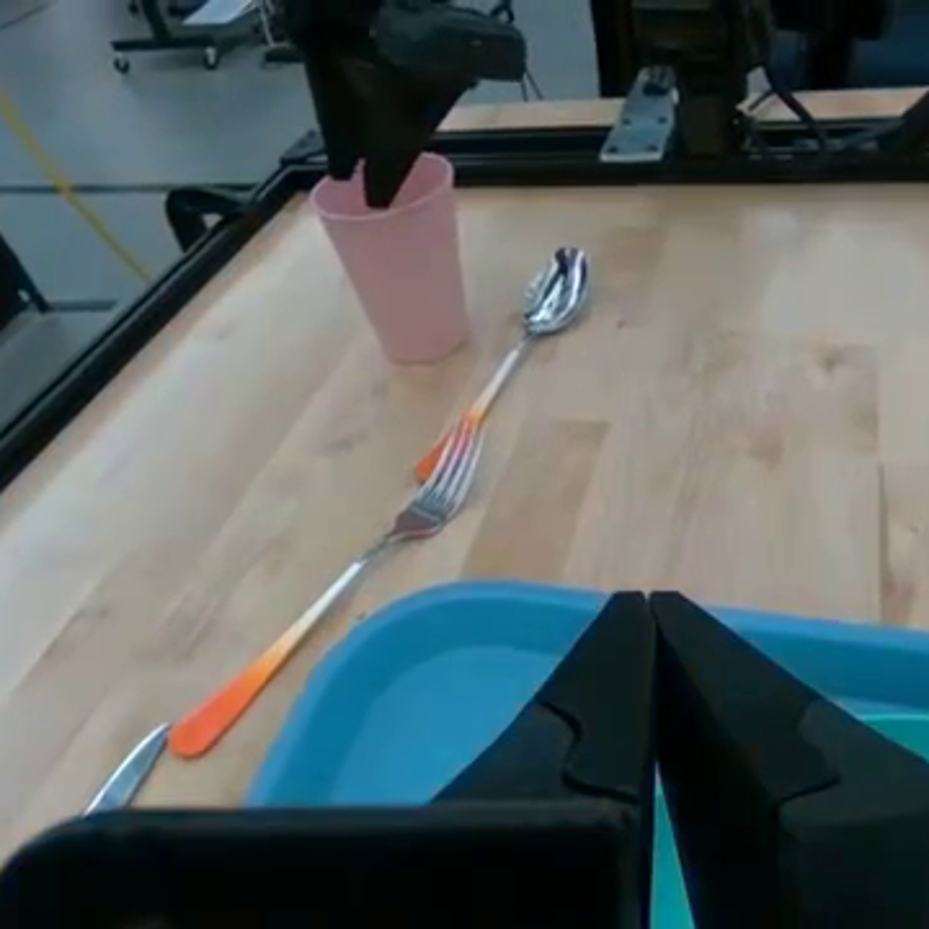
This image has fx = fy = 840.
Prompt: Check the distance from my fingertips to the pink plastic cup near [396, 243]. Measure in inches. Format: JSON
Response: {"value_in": 16}

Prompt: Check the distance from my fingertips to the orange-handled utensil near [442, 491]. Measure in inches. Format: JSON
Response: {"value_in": 13}

